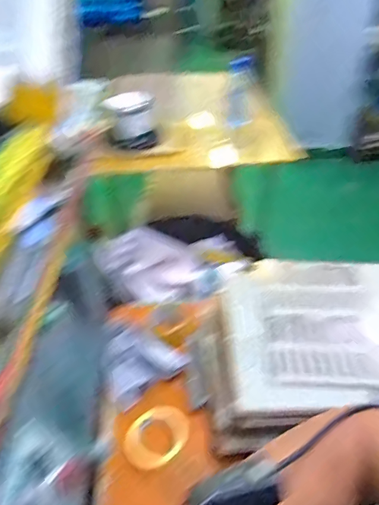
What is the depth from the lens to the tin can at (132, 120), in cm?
133.3
